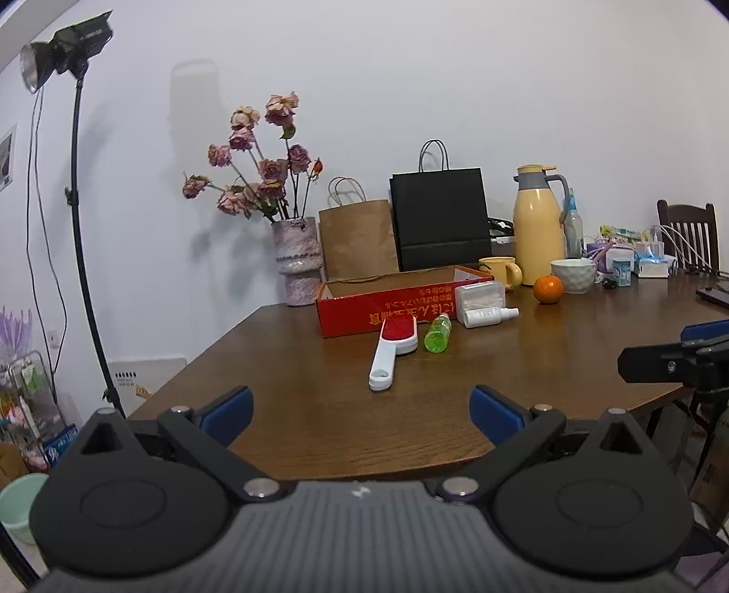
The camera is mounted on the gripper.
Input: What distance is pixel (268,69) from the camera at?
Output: 886 millimetres
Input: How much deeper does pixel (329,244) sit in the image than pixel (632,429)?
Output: 898 millimetres
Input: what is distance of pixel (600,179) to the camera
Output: 926 millimetres
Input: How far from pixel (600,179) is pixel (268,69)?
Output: 1189 millimetres
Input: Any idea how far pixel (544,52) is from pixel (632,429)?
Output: 1339 millimetres
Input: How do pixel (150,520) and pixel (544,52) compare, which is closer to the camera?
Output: Pixel (150,520)
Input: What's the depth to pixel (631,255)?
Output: 683 millimetres
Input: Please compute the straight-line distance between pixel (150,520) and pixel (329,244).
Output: 947 millimetres
